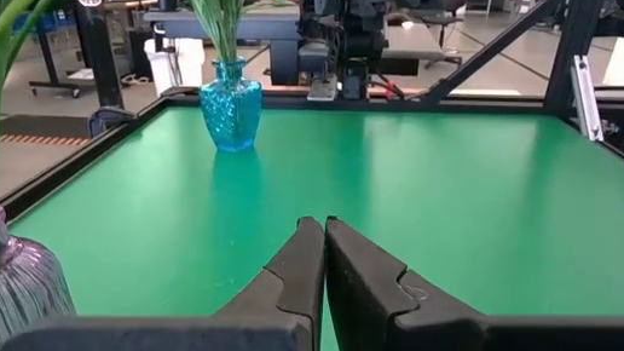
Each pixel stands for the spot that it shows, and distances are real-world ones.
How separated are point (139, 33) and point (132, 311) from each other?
3.939m

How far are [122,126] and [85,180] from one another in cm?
15.9

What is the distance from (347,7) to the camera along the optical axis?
553 mm

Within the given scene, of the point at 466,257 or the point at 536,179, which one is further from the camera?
the point at 536,179

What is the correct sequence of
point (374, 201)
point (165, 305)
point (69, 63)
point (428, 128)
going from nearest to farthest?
point (165, 305) < point (374, 201) < point (428, 128) < point (69, 63)

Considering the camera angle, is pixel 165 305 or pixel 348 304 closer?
pixel 348 304

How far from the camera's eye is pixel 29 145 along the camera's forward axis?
2643mm

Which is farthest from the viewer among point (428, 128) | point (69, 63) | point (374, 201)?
point (69, 63)

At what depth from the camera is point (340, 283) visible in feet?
0.277

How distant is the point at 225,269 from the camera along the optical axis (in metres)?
0.334

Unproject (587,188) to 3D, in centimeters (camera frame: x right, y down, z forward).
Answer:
(32.0, 1.5, 47.3)

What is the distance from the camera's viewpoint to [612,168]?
1.705ft

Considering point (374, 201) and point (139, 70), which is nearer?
point (374, 201)

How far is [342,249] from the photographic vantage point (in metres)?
0.085

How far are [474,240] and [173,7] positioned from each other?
39.76 inches

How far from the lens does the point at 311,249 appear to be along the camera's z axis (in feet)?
0.277

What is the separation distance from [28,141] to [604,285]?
332.7 cm

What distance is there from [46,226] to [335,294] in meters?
0.407

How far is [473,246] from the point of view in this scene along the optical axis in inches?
14.57

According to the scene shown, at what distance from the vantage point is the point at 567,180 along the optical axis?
0.488 m

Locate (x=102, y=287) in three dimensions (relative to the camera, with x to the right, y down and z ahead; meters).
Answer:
(-0.171, 0.091, 0.310)

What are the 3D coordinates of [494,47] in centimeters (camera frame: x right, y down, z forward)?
(30.3, -21.4, 66.7)

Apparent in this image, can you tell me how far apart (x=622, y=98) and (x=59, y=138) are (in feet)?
10.360
